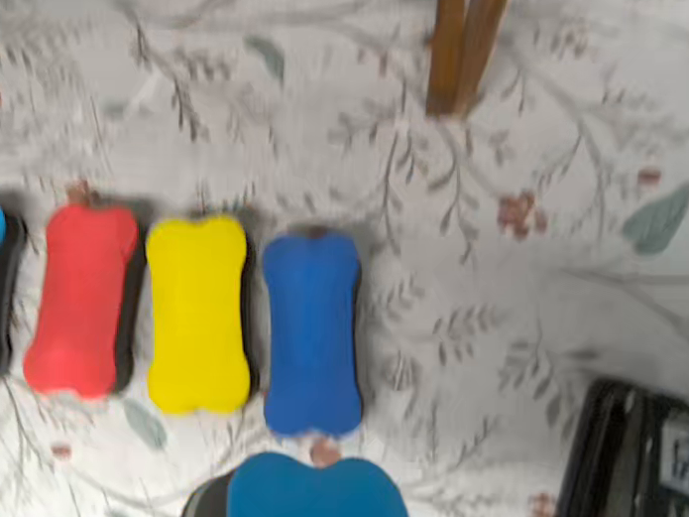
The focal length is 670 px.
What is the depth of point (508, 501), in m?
0.251
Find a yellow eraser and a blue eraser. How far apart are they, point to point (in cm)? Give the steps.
Yellow eraser: pixel (196, 249), depth ~ 25.8 cm
Blue eraser: pixel (308, 266), depth ~ 25.0 cm
Difference across the image ~ 4.3 cm
Depth difference = 25.8 - 25.0 = 0.8 cm
Distance = sqrt(difference across the image**2 + depth difference**2) = sqrt(4.3**2 + 0.8**2) = 4.4 cm
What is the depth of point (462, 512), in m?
0.252
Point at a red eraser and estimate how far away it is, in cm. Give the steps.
Pixel: (77, 353)
Opposite edges: (42, 297), (131, 305)
Size in pixels = sqrt((131 - 42)**2 + (305 - 297)**2) = 89 px
True size ~ 3.6 cm
Depth = focal length * true size / size in pixels = 670 * 3.6 / 89 = 27.1 cm
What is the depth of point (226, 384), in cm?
25.0
